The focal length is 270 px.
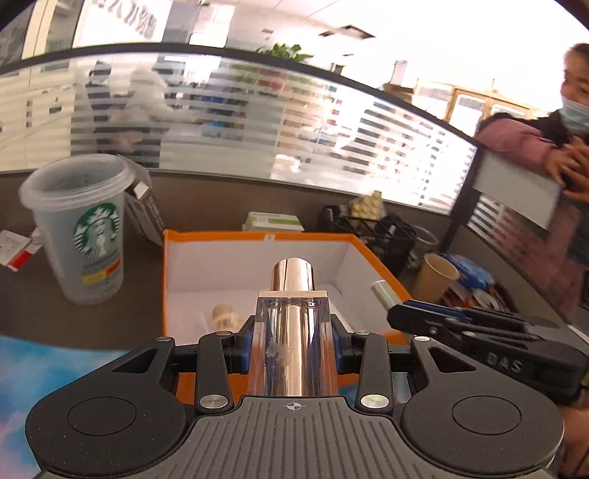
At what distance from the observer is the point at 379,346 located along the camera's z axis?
89 mm

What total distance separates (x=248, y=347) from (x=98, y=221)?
267 mm

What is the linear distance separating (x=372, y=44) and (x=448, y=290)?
5.33 m

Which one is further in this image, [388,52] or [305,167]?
[388,52]

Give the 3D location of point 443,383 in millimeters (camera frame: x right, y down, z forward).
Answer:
(40, 35, 60)

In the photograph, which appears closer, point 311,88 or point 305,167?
point 311,88

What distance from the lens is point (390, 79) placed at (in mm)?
4506

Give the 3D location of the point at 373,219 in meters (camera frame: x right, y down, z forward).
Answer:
(0.161, -0.073, 0.553)

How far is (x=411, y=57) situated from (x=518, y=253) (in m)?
5.38

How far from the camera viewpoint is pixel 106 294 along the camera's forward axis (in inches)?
12.56

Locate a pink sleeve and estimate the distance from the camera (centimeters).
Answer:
(515,140), 42.0 centimeters

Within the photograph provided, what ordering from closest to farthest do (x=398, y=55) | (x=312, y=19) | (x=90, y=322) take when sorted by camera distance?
(x=90, y=322), (x=312, y=19), (x=398, y=55)

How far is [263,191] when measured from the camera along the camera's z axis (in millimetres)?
484

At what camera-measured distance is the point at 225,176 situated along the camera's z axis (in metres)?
0.45

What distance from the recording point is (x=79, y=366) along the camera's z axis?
0.737ft

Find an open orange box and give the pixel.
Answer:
(168,280)

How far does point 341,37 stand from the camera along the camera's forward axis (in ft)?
13.28

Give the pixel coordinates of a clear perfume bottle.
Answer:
(292, 331)

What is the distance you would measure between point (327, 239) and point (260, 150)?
0.628 feet

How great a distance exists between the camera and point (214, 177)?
443 millimetres
